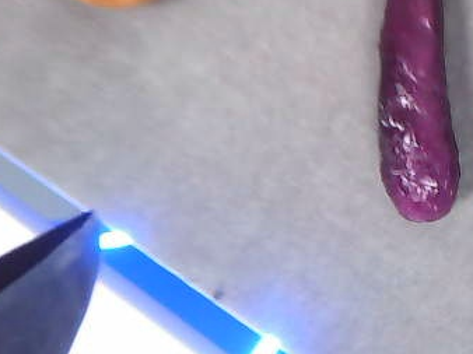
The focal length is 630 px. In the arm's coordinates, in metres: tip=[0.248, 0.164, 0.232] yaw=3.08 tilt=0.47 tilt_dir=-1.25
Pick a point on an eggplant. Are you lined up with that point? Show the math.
Eggplant: pixel (417, 142)
Where the gripper would land: (395, 181)
Offset right in the picture ≈ 0.011 m
Offset up in the picture ≈ 0.021 m
Picture right, in the arm's axes = (cos(yaw), sin(yaw)) = (cos(3.08), sin(3.08)) = (-0.998, 0.062)
Picture up, in the arm's axes = (-sin(yaw), cos(yaw)) = (-0.062, -0.998)
Move = offset right × picture right + offset up × picture up = 0.011 × (-0.998, 0.062) + 0.021 × (-0.062, -0.998) = (-0.012, -0.020) m
New position = tip + move = (0.248, 0.164) + (-0.012, -0.020) = (0.236, 0.144) m
Length of the move = √((-0.012)² + (-0.020)²) = 0.023 m
Lined up (within 0.02 m)? 0.023 ≥ 0.02, so no
